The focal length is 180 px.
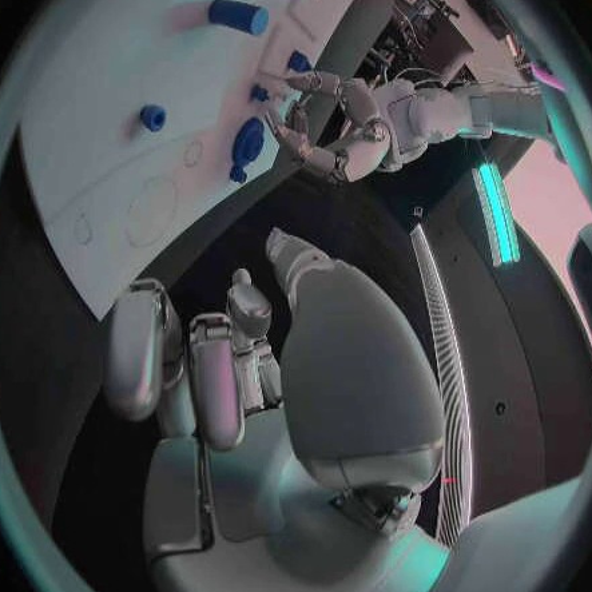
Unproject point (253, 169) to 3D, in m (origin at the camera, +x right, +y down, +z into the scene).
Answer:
(-0.081, -0.194, 0.304)

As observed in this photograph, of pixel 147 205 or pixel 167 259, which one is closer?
pixel 147 205

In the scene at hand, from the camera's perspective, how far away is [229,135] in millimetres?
176

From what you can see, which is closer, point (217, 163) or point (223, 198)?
point (217, 163)

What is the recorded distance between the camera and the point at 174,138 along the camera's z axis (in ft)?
0.358

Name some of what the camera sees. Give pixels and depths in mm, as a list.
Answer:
- disc (246, 142): 200 mm

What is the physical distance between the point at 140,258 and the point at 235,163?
0.159 meters

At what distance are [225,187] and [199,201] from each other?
5.6cm

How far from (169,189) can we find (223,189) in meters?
0.115

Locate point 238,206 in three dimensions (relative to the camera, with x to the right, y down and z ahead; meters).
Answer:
(-0.124, -0.155, 0.358)

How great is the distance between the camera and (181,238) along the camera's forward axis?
0.697 feet

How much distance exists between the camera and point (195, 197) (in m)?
0.190

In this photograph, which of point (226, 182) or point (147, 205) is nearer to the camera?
point (147, 205)

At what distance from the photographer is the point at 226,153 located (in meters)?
0.193

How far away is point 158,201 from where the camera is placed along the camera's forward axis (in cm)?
13.4

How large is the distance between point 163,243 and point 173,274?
0.074 m

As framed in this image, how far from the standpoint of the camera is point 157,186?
12.2 cm

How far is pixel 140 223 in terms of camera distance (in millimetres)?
126
